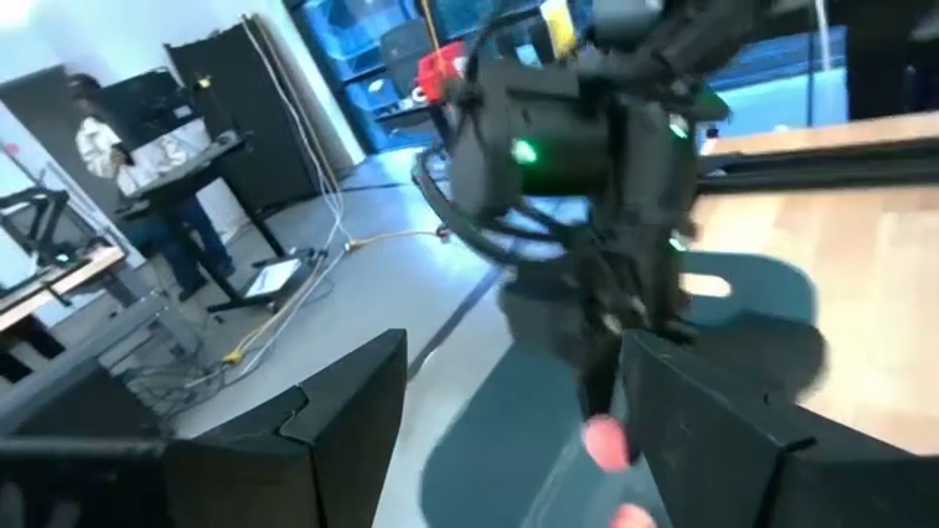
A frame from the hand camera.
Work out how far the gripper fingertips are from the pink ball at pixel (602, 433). The gap is 8.3 inches.
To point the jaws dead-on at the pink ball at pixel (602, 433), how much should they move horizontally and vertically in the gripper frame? It's 2.7 inches right and 5.5 inches down in the gripper's frame.
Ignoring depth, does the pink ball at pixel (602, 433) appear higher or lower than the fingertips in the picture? The pink ball at pixel (602, 433) is lower in the picture.
